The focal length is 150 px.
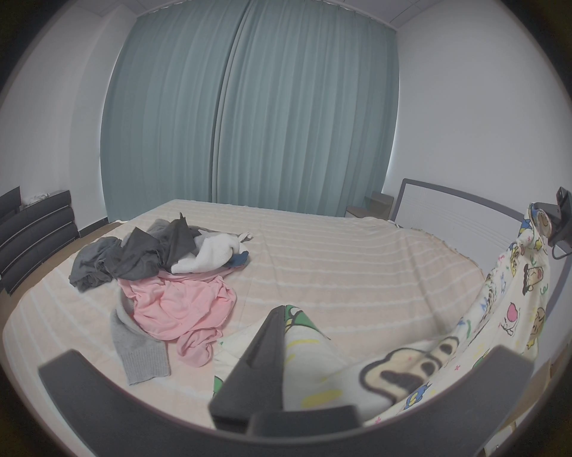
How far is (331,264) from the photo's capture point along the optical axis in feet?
1.88

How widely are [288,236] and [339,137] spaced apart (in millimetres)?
1142

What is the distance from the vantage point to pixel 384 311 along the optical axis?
1.187ft

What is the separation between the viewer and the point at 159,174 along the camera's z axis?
123.1 centimetres

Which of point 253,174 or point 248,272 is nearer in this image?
point 248,272

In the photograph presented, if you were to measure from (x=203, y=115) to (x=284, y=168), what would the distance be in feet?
2.94

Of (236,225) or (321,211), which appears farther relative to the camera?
(321,211)

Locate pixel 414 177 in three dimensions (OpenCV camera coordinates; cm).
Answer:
(113.8, -44.9, 107.8)

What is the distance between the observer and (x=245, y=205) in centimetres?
144.1

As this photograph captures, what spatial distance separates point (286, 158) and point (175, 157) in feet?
3.48

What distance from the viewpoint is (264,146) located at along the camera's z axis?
125.3 centimetres

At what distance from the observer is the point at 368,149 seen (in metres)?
1.36

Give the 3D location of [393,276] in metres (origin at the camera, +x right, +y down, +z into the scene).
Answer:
(0.435, 0.194, 0.527)

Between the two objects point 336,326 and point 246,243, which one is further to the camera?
point 246,243

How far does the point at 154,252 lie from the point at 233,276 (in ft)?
0.77

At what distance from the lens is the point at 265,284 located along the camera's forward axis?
431mm

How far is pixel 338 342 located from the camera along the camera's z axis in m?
0.27

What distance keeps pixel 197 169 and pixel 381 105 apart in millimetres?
1936

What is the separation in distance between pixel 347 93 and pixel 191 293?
1.81m

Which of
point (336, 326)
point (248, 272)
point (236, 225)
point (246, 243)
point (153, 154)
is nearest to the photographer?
point (336, 326)

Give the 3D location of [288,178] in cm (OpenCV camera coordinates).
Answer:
(2.4, -45.9, 138.2)

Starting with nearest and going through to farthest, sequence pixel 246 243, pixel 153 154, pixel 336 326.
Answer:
pixel 336 326, pixel 246 243, pixel 153 154

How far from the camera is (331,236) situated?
83.3 cm
